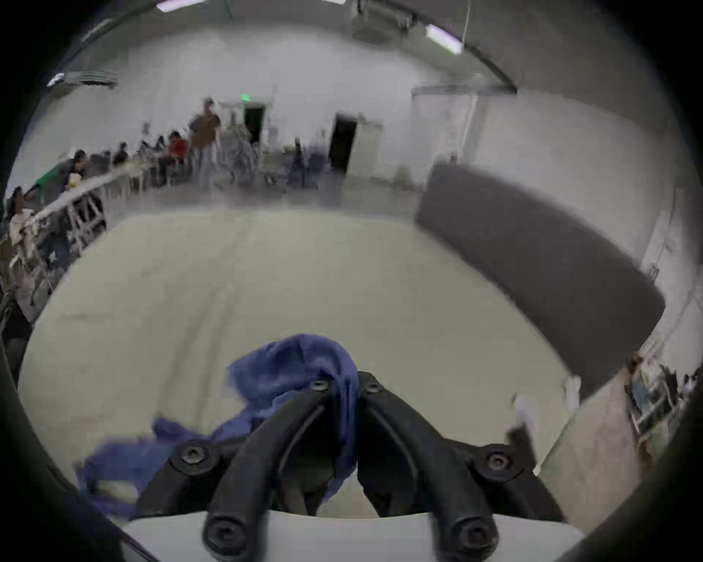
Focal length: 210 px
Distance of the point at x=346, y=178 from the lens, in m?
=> ~5.072 m
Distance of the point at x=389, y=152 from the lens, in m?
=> ~6.346 m
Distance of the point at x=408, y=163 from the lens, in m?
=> ~6.738 m
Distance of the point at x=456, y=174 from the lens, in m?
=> ~1.001 m
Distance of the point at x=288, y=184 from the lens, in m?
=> ~3.449 m
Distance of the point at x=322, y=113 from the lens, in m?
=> ~4.958 m
